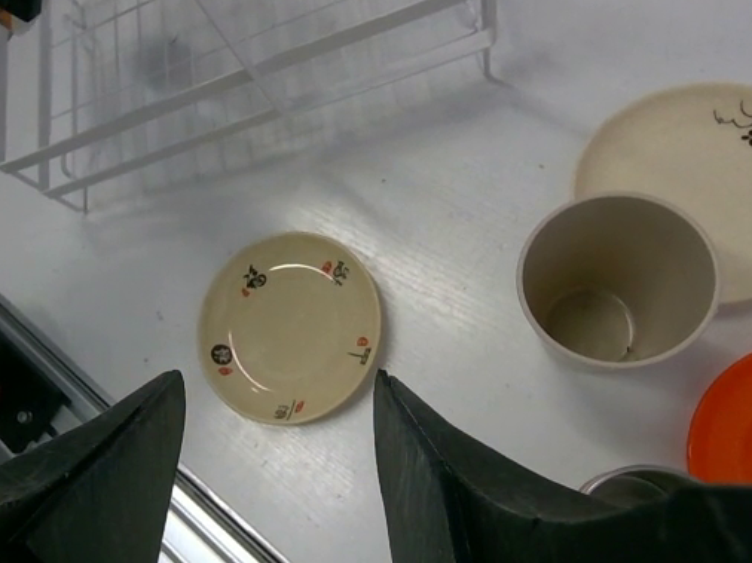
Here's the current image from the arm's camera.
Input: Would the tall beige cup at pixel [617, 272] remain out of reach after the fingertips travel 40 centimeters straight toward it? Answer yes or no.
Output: no
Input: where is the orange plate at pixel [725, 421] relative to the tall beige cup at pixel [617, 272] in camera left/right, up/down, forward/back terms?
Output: 5.8 centimeters to the right; 8.9 centimeters down; 1.3 centimeters back
